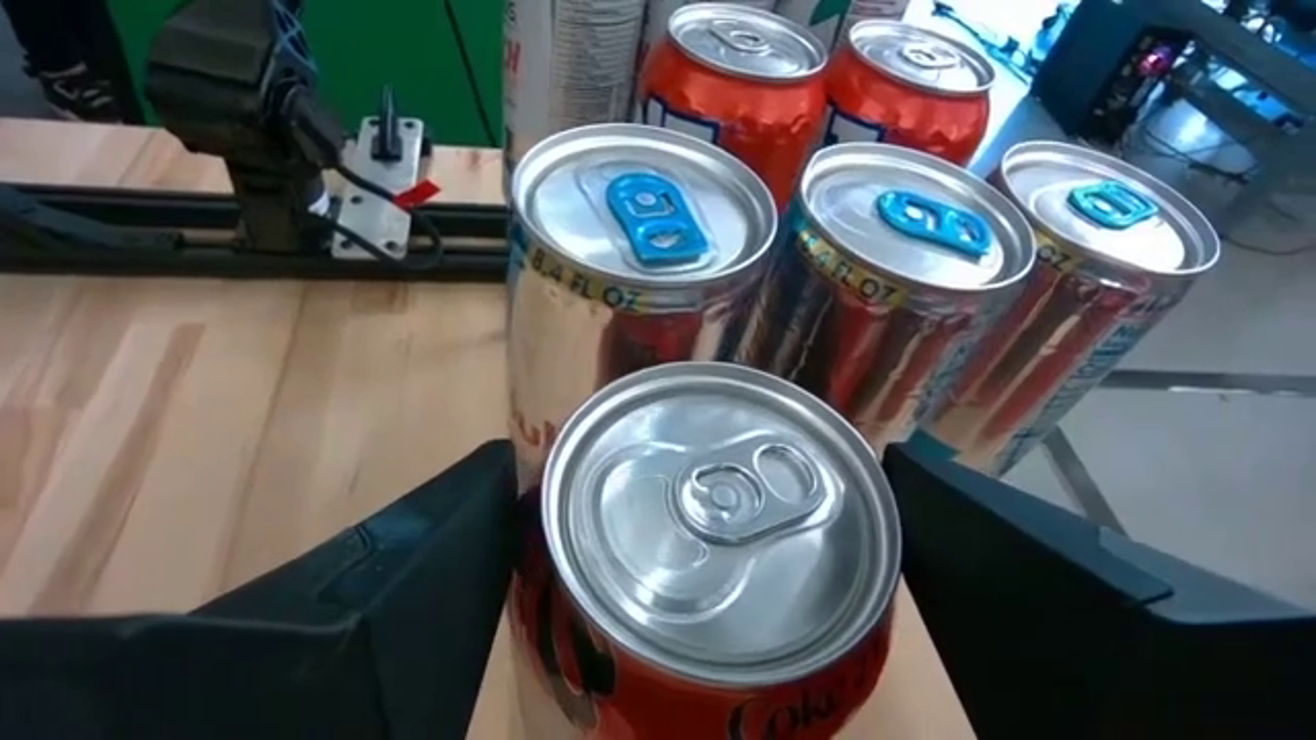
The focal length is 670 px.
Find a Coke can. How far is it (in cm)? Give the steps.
Location: (706, 578)
Edge pixels: (521, 550), (899, 550)
Span in pixels = 899 - 521 = 378 px
True span ~ 5.6 cm
Depth = focal length * true span / span in pixels = 670 * 5.6 / 378 = 9.9 cm
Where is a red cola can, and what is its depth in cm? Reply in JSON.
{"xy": [901, 260], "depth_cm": 13.1}
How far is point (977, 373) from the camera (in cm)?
17.3
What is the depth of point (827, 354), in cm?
14.4
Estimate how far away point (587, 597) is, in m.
0.09
